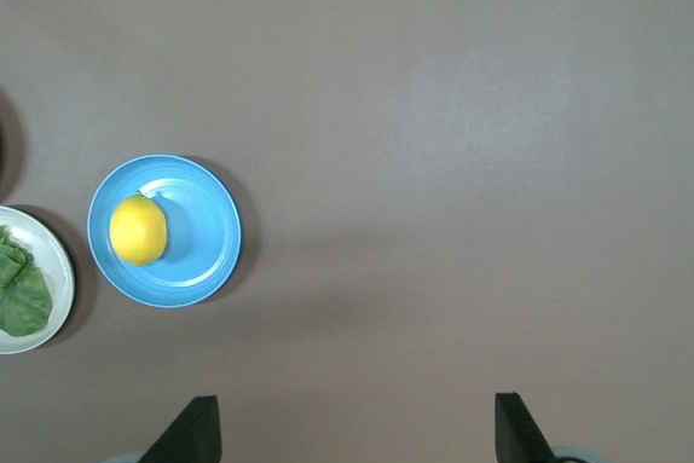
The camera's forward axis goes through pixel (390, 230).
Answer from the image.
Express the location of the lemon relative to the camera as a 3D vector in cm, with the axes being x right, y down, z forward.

(-30.0, -1.0, 55.5)

